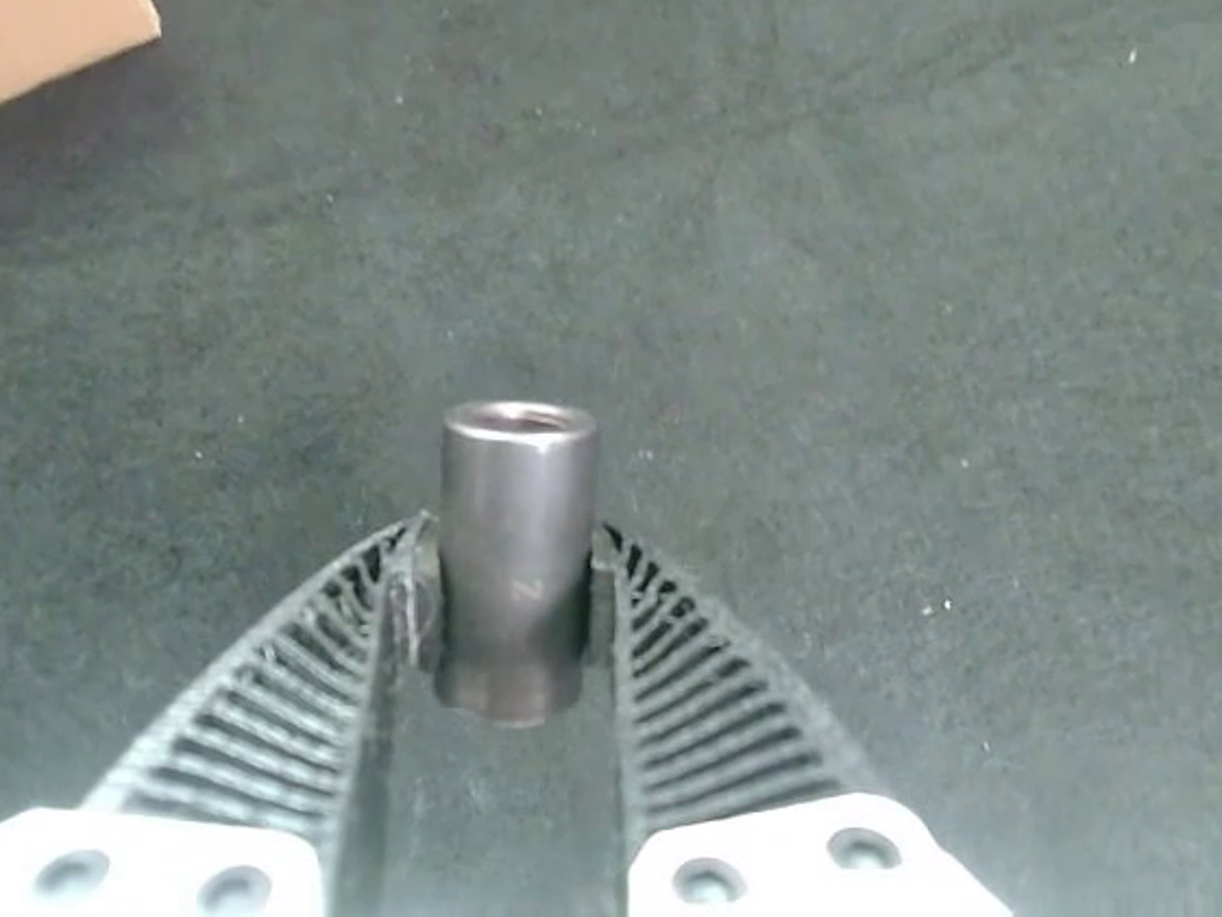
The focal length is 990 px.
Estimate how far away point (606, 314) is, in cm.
20.9
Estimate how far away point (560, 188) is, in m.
0.22
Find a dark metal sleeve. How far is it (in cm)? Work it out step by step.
Position in the image: (517, 554)
Edge pixels: (440, 560), (588, 567)
Size in pixels = √((588 - 440)² + (567 - 560)²) = 148 px
Physical size ≈ 1.8 cm
Distance = focal length × physical size / size in pixels = 990 × 1.8 / 148 = 12.0 cm
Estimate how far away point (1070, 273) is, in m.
0.20
